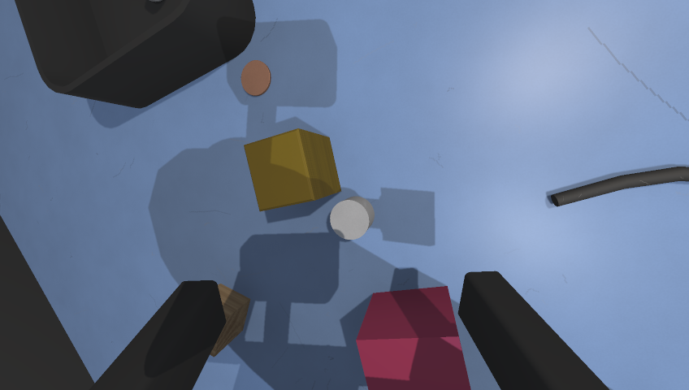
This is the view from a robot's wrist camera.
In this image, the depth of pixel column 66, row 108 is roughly 23.7 centimetres.
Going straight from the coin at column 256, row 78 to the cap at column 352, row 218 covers 11.8 centimetres.
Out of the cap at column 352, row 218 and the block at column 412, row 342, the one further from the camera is the cap.
